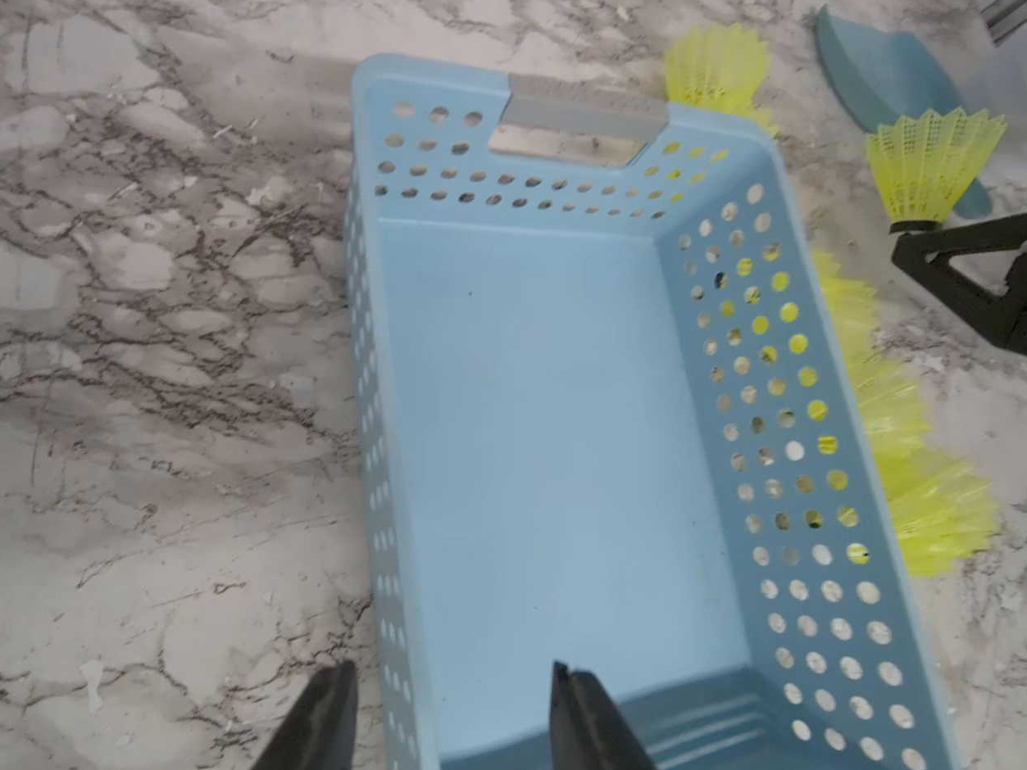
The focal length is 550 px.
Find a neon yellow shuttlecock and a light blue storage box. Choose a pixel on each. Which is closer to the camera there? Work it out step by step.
Neon yellow shuttlecock: pixel (930, 156), depth ~ 30.6 cm
Light blue storage box: pixel (624, 510), depth ~ 27.7 cm
Compare the depths: 27.7 < 30.6
Closer: light blue storage box
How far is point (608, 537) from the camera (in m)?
0.270
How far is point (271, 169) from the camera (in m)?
0.264
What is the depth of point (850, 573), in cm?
23.4
